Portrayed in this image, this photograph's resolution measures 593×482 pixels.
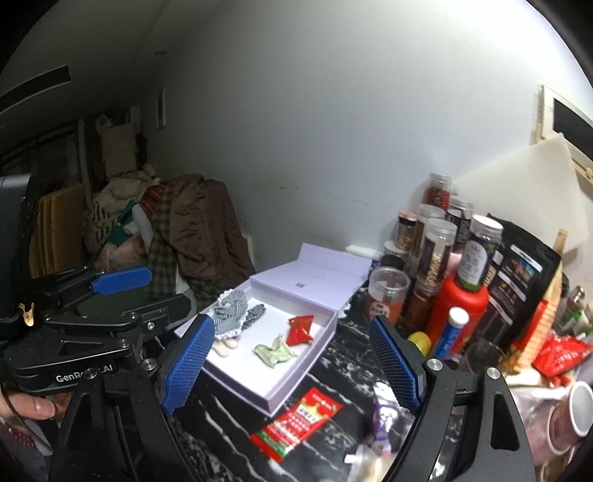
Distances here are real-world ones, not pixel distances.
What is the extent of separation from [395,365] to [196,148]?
1496 millimetres

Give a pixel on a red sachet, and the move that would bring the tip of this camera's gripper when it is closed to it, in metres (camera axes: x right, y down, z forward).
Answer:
[296, 421], offset (0.005, 0.208, 0.138)

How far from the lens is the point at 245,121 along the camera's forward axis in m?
0.852

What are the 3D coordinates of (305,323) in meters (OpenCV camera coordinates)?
(0.026, 0.136, 0.433)

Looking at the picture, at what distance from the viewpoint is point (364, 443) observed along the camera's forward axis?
21.5 centimetres

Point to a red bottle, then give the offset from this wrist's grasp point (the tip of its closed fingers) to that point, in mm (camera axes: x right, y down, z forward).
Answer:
[460, 296], offset (274, 34, 166)

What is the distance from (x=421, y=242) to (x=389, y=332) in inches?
15.26

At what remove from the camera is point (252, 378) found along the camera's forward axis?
344 mm

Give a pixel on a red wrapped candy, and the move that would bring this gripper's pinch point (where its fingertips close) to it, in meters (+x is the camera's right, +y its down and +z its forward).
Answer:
(302,327), offset (0.017, 0.105, 0.288)

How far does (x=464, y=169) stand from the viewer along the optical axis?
1.275 feet

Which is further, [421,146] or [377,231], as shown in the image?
[377,231]

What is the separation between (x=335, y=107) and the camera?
56.8cm

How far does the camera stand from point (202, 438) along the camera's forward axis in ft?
0.770

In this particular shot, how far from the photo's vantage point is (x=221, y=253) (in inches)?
39.39

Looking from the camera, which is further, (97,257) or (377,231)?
(97,257)

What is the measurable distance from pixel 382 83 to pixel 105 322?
0.687 meters

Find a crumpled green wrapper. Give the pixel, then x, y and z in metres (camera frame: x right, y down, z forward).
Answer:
(274, 352), at (-0.033, 0.180, 0.388)

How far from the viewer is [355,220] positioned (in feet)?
2.197

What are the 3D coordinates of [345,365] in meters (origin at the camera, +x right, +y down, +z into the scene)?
(0.096, 0.202, 0.369)

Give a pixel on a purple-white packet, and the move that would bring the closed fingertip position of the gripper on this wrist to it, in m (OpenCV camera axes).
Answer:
(381,419), offset (0.115, 0.179, 0.094)

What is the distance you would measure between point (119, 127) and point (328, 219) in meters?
3.010

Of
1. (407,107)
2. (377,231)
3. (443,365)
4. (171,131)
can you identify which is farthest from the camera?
(171,131)

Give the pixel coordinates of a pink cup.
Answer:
(570, 415)
